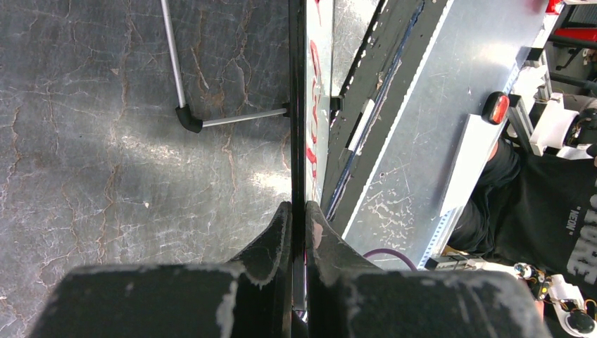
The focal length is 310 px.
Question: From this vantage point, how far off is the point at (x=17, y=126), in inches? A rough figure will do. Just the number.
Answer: 7

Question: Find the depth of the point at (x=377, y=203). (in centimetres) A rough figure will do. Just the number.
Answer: 49

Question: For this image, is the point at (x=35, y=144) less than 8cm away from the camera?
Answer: No.

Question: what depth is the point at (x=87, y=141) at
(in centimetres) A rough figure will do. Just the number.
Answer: 21

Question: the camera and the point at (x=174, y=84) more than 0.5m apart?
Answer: No.

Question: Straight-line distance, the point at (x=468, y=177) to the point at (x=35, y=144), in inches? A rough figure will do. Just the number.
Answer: 29

